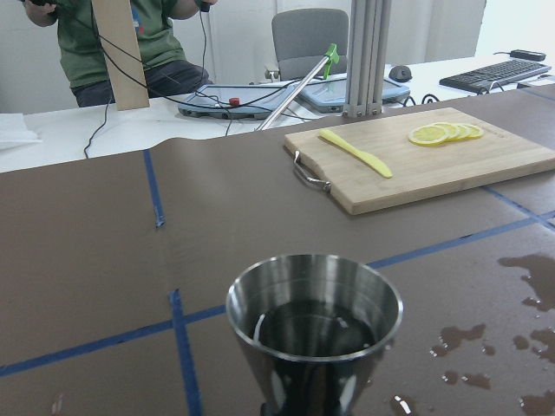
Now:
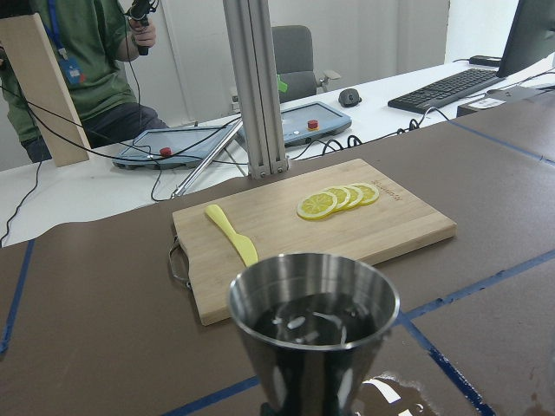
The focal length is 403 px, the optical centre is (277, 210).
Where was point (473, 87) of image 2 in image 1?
[523, 74]
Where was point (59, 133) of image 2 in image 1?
[129, 74]
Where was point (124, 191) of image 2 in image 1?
[196, 133]
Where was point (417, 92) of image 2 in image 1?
[467, 74]
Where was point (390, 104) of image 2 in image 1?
[442, 83]
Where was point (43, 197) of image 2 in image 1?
[114, 132]
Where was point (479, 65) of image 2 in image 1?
[521, 58]
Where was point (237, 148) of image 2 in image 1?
[298, 107]
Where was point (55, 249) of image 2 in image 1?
[173, 157]
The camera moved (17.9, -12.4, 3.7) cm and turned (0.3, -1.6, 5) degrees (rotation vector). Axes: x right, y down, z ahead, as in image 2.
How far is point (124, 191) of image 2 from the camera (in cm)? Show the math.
Same point in image 1: (196, 133)
Lens distortion: small
With the camera's turn undone = (196, 133) rotated by (-0.3, 1.6, -5) degrees = (201, 142)
Parallax in x = 201 - 124 = 77 px
Pixels from centre = 201 - 277 = -76 px
Depth = (focal length · move right - pixels from centre · move ahead) / parallax = (403 · 17.9 - (-76) · 3.7) / 77 = (7213.7 - (-281.2)) / 77 = 7494.9 / 77 = 97.3 cm
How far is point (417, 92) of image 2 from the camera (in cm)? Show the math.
Same point in image 1: (467, 74)
Lens distortion: small
With the camera's turn undone = (467, 74) rotated by (-0.3, 1.6, -5) degrees = (468, 58)
Parallax in x = 468 - 417 = 51 px
Pixels from centre = 468 - 277 = 191 px
Depth = (focal length · move right - pixels from centre · move ahead) / parallax = (403 · 17.9 - 191 · 3.7) / 51 = (7213.7 - 706.7) / 51 = 6507 / 51 = 127.6 cm
